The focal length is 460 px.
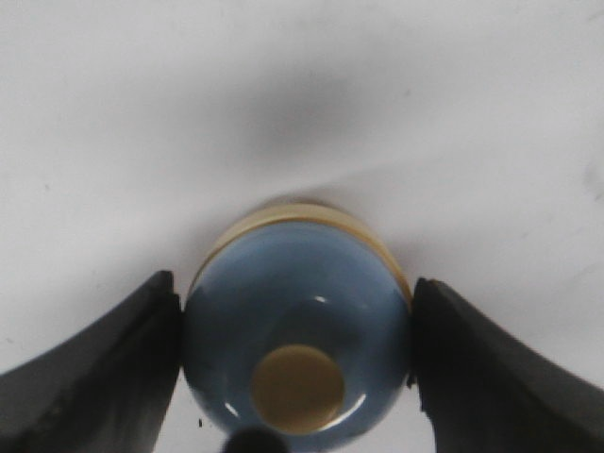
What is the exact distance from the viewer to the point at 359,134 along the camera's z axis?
0.507 ft

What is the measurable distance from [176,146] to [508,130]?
0.363 feet

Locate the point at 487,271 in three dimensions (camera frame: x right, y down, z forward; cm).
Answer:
(6.4, 2.3, 16.2)

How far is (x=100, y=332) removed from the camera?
8.5cm

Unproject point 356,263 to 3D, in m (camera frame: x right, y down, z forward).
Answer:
(0.012, 0.013, 0.107)

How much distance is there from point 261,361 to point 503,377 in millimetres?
45

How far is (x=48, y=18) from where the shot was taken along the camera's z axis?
0.147 meters

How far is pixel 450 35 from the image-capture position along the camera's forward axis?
0.151 meters

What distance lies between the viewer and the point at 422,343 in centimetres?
11.0

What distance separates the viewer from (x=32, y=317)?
6.25 inches

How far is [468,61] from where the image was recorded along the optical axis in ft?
0.500

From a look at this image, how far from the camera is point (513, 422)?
7.3 centimetres

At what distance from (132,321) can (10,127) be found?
9.9 cm

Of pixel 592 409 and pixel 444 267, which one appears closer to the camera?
pixel 592 409

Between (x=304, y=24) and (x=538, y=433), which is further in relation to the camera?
(x=304, y=24)

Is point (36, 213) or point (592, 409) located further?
point (36, 213)

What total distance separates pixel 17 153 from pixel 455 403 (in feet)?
0.485

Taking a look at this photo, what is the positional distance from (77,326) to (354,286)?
10.7 centimetres

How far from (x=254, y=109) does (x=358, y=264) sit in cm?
7.1

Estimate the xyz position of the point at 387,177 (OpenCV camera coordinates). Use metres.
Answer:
(0.029, -0.009, 0.157)

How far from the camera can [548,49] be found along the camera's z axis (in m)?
0.153
